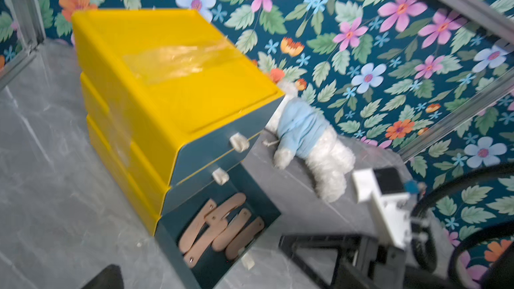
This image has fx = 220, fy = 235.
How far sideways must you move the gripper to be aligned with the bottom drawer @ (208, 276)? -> Left 4.0 cm.
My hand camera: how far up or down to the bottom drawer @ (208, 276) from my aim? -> Down 23.3 cm.
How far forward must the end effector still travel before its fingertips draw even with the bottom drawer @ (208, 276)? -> 16.4 cm.
